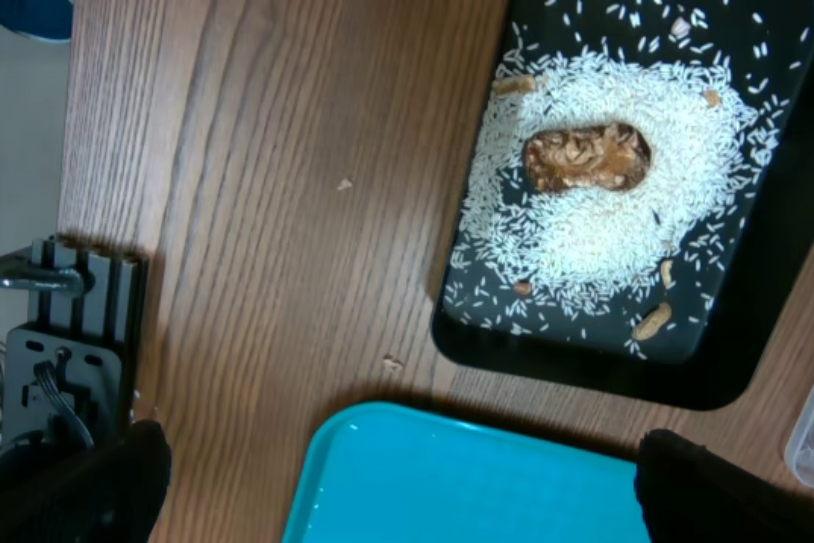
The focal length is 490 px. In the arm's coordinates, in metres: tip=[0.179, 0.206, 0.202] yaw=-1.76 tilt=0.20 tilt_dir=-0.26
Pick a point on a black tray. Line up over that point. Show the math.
Black tray: at (760, 288)
Going straight down, the gripper lands at: (399, 241)
Gap right in the picture ≈ 0.213 m
Gap up in the picture ≈ -0.024 m
Picture right, in the arm's axes = (cos(yaw), sin(yaw)) = (cos(-1.76), sin(-1.76)) = (-0.188, -0.982)
Picture up, in the arm's axes = (-sin(yaw), cos(yaw)) = (0.982, -0.188)
Move = gap right × picture right + gap up × picture up = 0.213 × (-0.188, -0.982) + (-0.024) × (0.982, -0.188) = (-0.064, -0.205) m
Target = tip + move = (0.179, 0.206) + (-0.064, -0.205) = (0.115, 0.001) m
Length of the move = √((-0.064)² + (-0.205)²) = 0.215 m
Already lined up (within 0.02 m)? 0.215 ≥ 0.02, so no
